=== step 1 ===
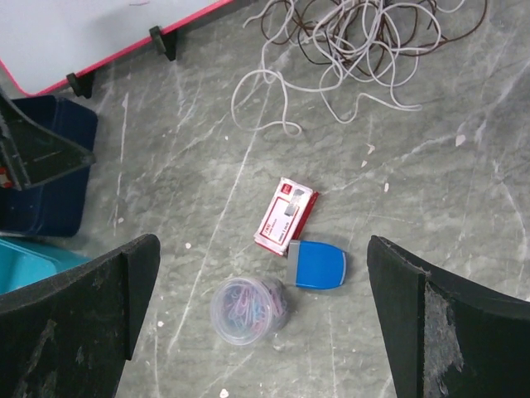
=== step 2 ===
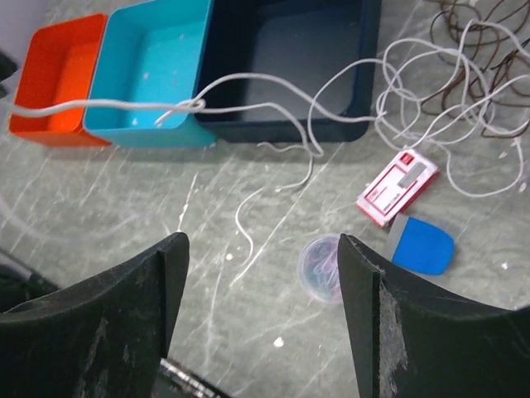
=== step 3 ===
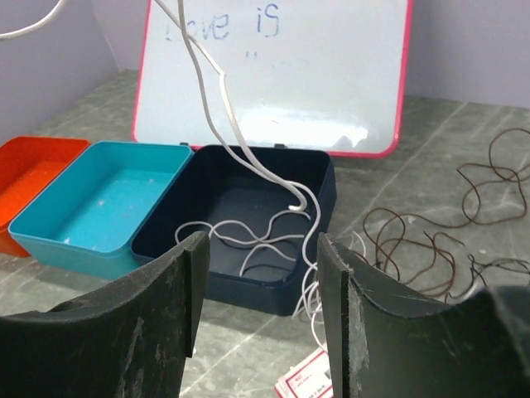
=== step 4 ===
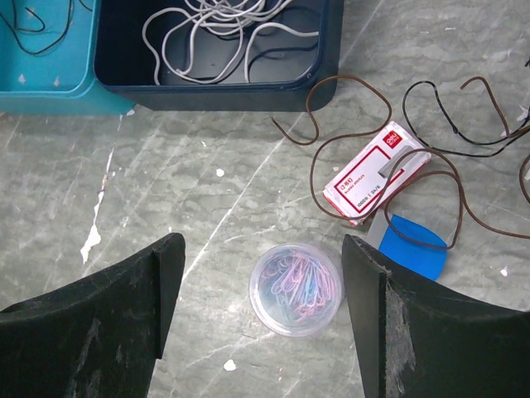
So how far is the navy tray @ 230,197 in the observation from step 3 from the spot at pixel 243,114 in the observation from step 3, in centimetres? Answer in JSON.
{"result_cm": 12.1}

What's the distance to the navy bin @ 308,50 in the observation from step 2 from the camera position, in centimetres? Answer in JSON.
{"result_cm": 41.3}

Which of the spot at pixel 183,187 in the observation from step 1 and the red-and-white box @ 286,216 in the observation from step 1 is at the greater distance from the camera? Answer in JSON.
{"result": "spot at pixel 183,187 in the observation from step 1"}

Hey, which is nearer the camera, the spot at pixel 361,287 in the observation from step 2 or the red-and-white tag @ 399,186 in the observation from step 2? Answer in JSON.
{"result": "spot at pixel 361,287 in the observation from step 2"}

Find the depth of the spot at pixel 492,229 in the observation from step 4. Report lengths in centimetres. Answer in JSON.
{"result_cm": 21.8}

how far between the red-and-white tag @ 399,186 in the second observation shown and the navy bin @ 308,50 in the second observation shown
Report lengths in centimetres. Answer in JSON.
{"result_cm": 19.8}

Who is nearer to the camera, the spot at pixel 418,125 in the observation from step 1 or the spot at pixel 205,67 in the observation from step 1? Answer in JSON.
{"result": "spot at pixel 418,125 in the observation from step 1"}

